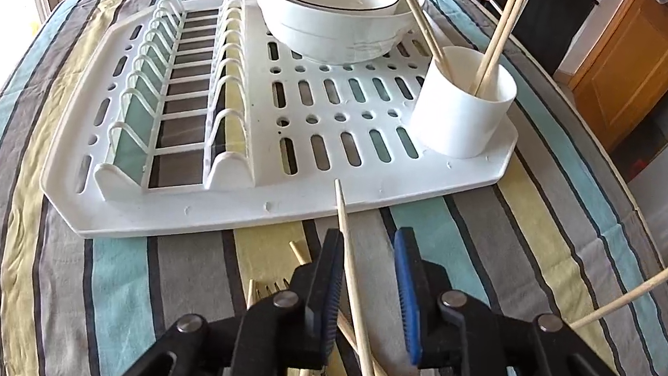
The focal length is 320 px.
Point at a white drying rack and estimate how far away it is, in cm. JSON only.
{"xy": [186, 209], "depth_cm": 16.8}
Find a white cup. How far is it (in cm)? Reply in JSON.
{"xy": [463, 102], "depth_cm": 20.2}
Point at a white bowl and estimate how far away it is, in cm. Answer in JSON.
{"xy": [336, 17], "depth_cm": 21.3}
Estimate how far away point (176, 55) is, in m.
0.26
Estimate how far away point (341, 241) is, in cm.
11.1
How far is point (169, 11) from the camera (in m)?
0.28
